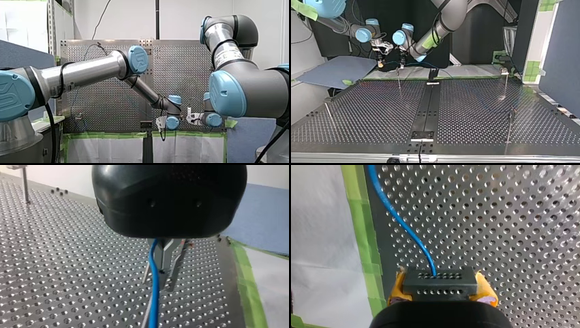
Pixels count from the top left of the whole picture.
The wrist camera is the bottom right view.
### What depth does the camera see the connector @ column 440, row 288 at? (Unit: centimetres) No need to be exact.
about 11 centimetres

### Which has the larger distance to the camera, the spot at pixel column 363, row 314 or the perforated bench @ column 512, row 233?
the spot at pixel column 363, row 314

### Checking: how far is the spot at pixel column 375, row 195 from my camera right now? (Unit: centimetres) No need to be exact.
about 33 centimetres

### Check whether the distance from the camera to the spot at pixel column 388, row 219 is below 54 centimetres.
yep

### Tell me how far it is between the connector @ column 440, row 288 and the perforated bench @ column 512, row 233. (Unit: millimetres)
about 233 millimetres

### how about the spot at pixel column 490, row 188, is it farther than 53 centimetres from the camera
nope

